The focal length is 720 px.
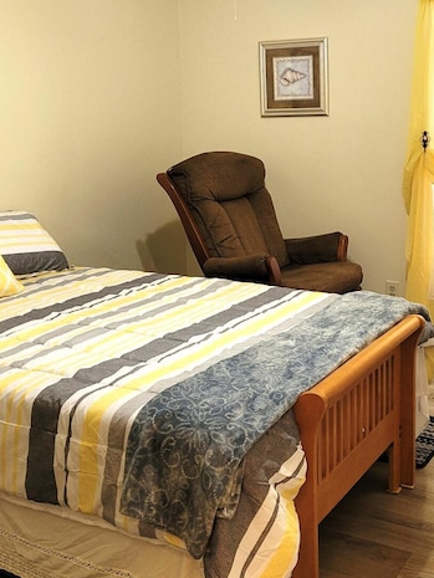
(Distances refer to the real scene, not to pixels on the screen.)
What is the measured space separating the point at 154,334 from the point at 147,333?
31 mm

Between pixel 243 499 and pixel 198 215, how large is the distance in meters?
2.51

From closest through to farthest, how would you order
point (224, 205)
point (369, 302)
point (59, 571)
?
point (59, 571)
point (369, 302)
point (224, 205)

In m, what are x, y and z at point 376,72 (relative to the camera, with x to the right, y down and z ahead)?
(1.00, -1.36, 4.40)

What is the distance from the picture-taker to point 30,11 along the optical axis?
3.70 m

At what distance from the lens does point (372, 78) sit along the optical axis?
4417mm

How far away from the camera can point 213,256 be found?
4.15 metres

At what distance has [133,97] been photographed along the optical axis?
457 cm

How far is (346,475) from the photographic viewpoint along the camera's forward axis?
2.38m

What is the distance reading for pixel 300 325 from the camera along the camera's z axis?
2587 millimetres

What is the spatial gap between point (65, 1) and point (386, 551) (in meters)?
3.17

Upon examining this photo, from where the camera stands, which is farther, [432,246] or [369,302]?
[432,246]

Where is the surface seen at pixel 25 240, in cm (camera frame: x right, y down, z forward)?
(-89, -23, 343)

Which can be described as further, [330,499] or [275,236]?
[275,236]

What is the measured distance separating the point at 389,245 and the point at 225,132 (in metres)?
1.41

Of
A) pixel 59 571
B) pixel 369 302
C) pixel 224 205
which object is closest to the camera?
pixel 59 571

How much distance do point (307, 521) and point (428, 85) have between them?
2971 millimetres

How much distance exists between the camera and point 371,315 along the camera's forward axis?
265 centimetres

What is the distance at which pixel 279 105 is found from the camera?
476 centimetres

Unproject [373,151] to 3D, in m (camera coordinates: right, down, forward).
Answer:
(1.00, -0.88, 4.51)

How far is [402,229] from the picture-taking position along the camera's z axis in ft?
14.8

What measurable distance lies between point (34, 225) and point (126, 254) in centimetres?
112

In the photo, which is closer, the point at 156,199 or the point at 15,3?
the point at 15,3
